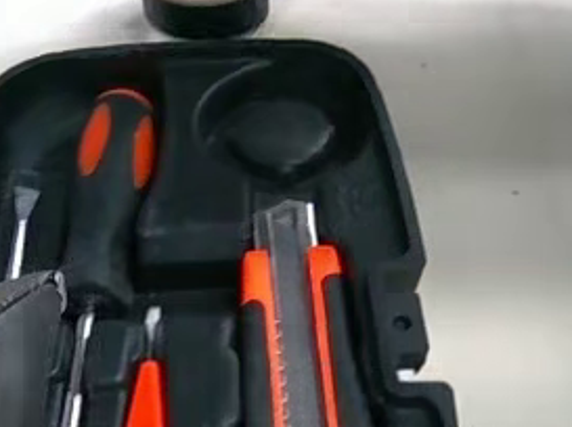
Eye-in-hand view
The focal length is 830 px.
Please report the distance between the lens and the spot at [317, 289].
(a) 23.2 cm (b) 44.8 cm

(a)

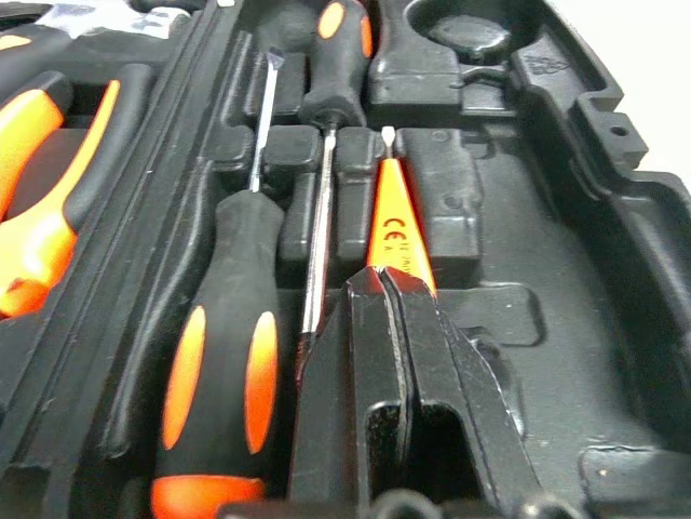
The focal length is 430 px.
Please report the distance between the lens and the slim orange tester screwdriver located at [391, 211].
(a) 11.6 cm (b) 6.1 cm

(a)

